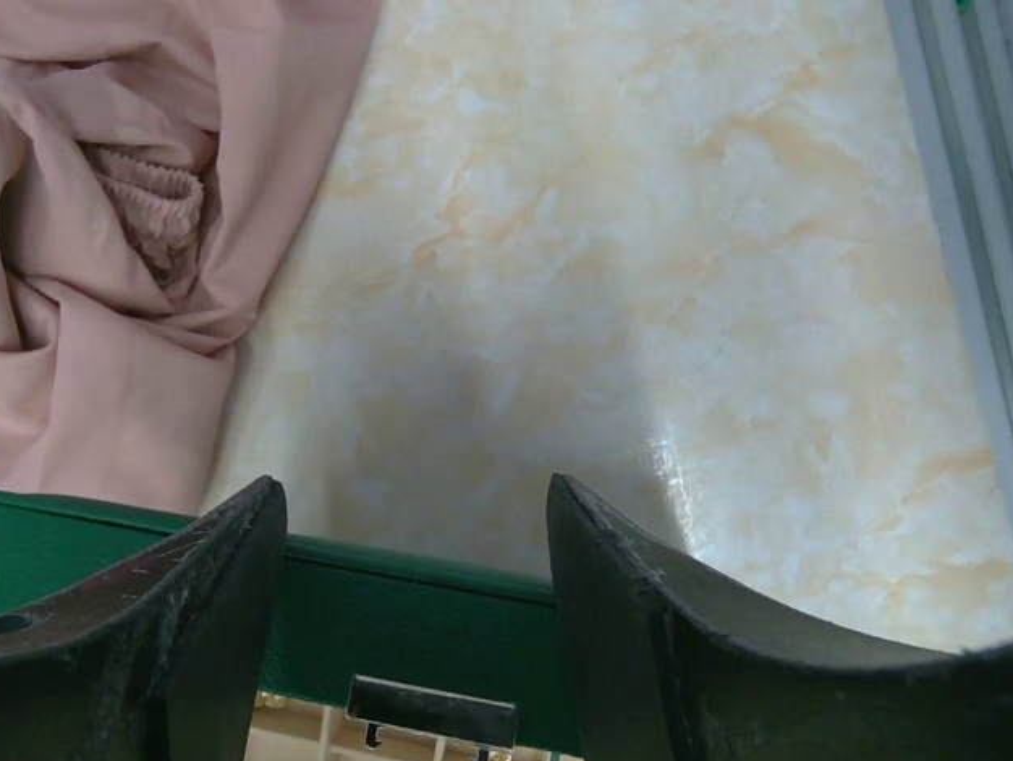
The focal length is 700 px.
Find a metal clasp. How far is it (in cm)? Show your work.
Position in the image: (431, 709)
Endpoints: (347, 708), (515, 740)
Apparent size = √((515 - 347)² + (740 - 708)²) = 171 px
Real size ≈ 3.2 cm
Distance = focal length × real size / apparent size = 700 × 3.2 / 171 = 13.1 cm
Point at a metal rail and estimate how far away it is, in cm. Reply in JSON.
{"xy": [1002, 308], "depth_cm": 32.5}
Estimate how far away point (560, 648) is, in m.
0.133
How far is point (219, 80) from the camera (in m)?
0.314
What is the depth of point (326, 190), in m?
0.365
